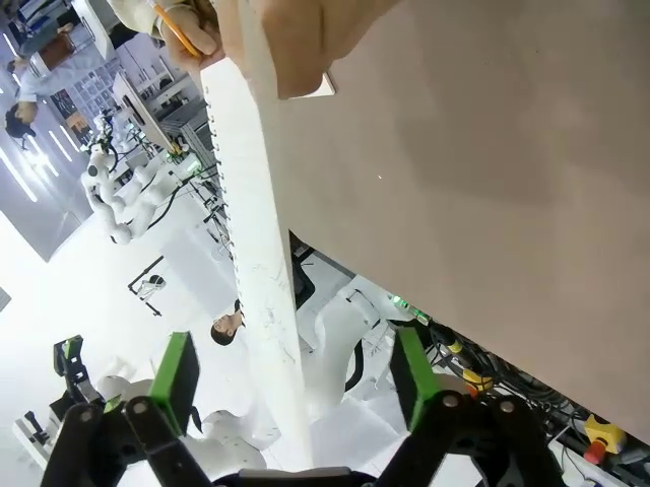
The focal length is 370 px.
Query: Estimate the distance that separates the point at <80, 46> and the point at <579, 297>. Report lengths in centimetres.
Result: approx. 207.4 centimetres
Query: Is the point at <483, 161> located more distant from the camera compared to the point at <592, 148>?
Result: yep
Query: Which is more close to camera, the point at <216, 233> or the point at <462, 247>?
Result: the point at <462, 247>
